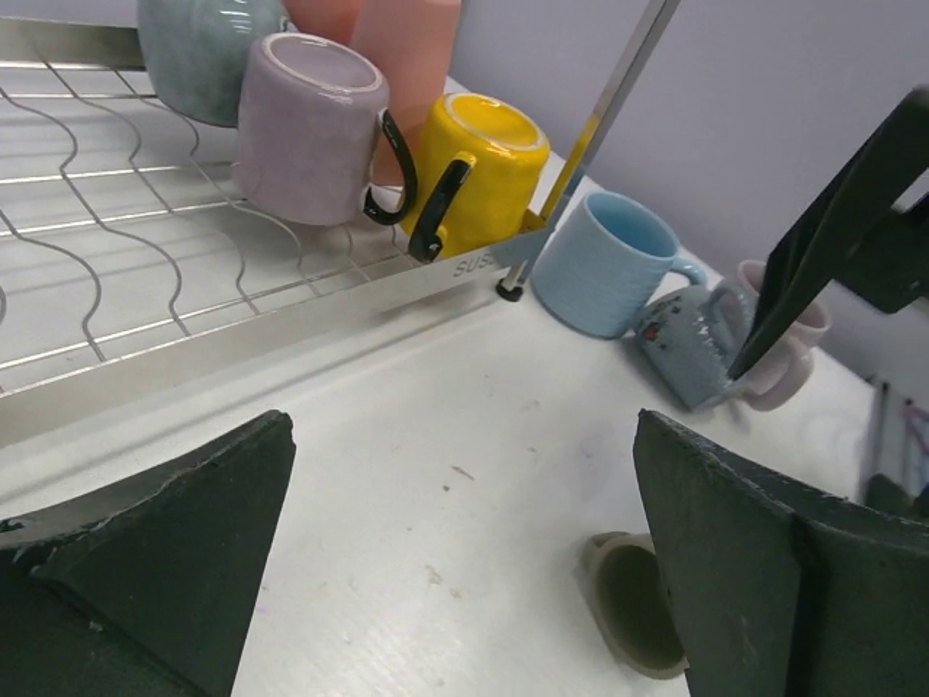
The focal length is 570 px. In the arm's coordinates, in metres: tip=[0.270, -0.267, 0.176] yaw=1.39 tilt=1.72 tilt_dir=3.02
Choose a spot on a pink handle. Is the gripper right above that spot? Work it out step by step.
Pink handle: pixel (801, 363)
Going straight down, the gripper lands at: (337, 646)
Offset right in the picture ≈ 0.307 m
Offset up in the picture ≈ 0.229 m
Picture right, in the arm's axes = (cos(yaw), sin(yaw)) = (cos(1.39), sin(1.39)) = (0.180, 0.984)
Picture up, in the arm's axes = (-sin(yaw), cos(yaw)) = (-0.984, 0.180)
Move = offset right * picture right + offset up * picture up = 0.307 * (0.180, 0.984) + 0.229 * (-0.984, 0.180) = (-0.170, 0.343) m
Goal = tip + move = (0.270, -0.267) + (-0.170, 0.343) = (0.100, 0.076) m
Length of the move = sqrt((-0.170)^2 + 0.343^2) = 0.383 m
Lined up (within 0.02 m)? 0.383 >= 0.02, so no
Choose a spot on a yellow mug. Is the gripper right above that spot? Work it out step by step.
Yellow mug: pixel (482, 153)
Going straight down, the gripper lands at: (337, 646)
Offset right in the picture ≈ 0.014 m
Offset up in the picture ≈ 0.235 m
Picture right, in the arm's axes = (cos(yaw), sin(yaw)) = (cos(1.39), sin(1.39)) = (0.180, 0.984)
Picture up, in the arm's axes = (-sin(yaw), cos(yaw)) = (-0.984, 0.180)
Move = offset right * picture right + offset up * picture up = 0.014 * (0.180, 0.984) + 0.235 * (-0.984, 0.180) = (-0.229, 0.056) m
Goal = tip + move = (0.270, -0.267) + (-0.229, 0.056) = (0.041, -0.211) m
Length of the move = sqrt((-0.229)^2 + 0.056^2) = 0.236 m
Lined up (within 0.02 m)? 0.236 >= 0.02, so no
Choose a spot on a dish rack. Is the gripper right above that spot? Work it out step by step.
Dish rack: pixel (147, 279)
Going straight down, the gripper lands at: (337, 646)
Offset right in the picture ≈ -0.155 m
Offset up in the picture ≈ 0.186 m
Picture right, in the arm's axes = (cos(yaw), sin(yaw)) = (cos(1.39), sin(1.39)) = (0.180, 0.984)
Picture up, in the arm's axes = (-sin(yaw), cos(yaw)) = (-0.984, 0.180)
Move = offset right * picture right + offset up * picture up = -0.155 * (0.180, 0.984) + 0.186 * (-0.984, 0.180) = (-0.211, -0.119) m
Goal = tip + move = (0.270, -0.267) + (-0.211, -0.119) = (0.059, -0.386) m
Length of the move = sqrt((-0.211)^2 + (-0.119)^2) = 0.242 m
Lined up (within 0.02 m)? 0.242 >= 0.02, so no
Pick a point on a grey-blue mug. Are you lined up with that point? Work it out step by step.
Grey-blue mug: pixel (601, 267)
Going straight down, the gripper lands at: (337, 646)
Offset right in the picture ≈ 0.142 m
Offset up in the picture ≈ 0.280 m
Picture right, in the arm's axes = (cos(yaw), sin(yaw)) = (cos(1.39), sin(1.39)) = (0.180, 0.984)
Picture up, in the arm's axes = (-sin(yaw), cos(yaw)) = (-0.984, 0.180)
Move = offset right * picture right + offset up * picture up = 0.142 * (0.180, 0.984) + 0.280 * (-0.984, 0.180) = (-0.250, 0.190) m
Goal = tip + move = (0.270, -0.267) + (-0.250, 0.190) = (0.020, -0.077) m
Length of the move = sqrt((-0.250)^2 + 0.190^2) = 0.314 m
Lined up (within 0.02 m)? 0.314 >= 0.02, so no
